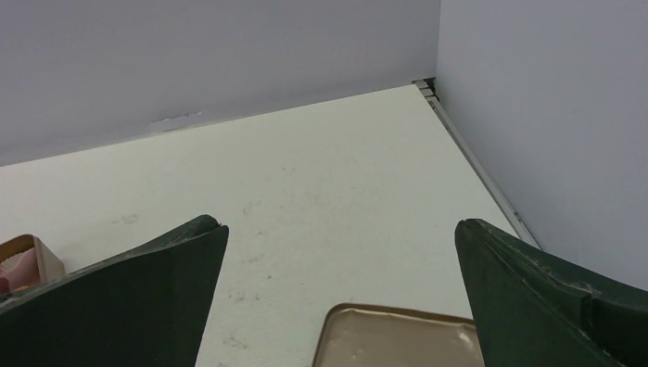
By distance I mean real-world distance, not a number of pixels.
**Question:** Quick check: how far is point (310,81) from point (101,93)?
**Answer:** 37.0cm

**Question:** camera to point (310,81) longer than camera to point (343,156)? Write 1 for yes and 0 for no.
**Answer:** 1

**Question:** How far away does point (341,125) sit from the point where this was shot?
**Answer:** 69.8cm

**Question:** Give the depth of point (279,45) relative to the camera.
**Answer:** 71.1cm

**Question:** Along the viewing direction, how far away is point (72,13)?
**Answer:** 62.7cm

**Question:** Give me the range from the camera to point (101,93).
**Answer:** 72.4cm

